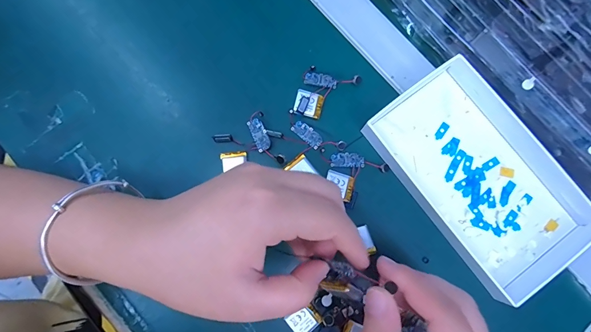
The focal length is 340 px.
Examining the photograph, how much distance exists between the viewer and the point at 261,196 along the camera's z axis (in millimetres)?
156

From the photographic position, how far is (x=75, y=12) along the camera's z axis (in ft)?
0.98

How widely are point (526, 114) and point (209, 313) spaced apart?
0.954ft

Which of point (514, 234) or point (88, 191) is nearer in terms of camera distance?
point (88, 191)

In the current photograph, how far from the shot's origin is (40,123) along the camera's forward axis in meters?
0.28

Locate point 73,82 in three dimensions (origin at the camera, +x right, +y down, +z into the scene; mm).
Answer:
(-189, -71, 288)

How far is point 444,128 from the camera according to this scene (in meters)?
0.29

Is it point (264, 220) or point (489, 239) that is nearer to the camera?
point (264, 220)

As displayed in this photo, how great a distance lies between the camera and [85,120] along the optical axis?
0.28 metres

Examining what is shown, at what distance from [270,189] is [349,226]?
1.95 inches

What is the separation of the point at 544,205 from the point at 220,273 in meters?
0.27

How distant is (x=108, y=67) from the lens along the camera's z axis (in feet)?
0.96

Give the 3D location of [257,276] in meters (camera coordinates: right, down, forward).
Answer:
(-0.019, 0.056, 0.170)

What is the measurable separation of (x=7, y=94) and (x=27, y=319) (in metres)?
0.18

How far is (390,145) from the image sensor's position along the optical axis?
286 millimetres

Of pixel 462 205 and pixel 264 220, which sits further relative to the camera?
pixel 462 205

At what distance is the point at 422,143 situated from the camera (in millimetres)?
289

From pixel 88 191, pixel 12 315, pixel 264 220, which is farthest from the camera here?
pixel 12 315

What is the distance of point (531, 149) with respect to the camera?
280 mm

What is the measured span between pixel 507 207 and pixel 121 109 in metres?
0.33

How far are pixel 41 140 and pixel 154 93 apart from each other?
97mm

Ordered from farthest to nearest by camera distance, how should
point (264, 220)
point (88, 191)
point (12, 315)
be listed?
point (12, 315), point (88, 191), point (264, 220)

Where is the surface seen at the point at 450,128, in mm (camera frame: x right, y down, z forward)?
(132, -32, 290)
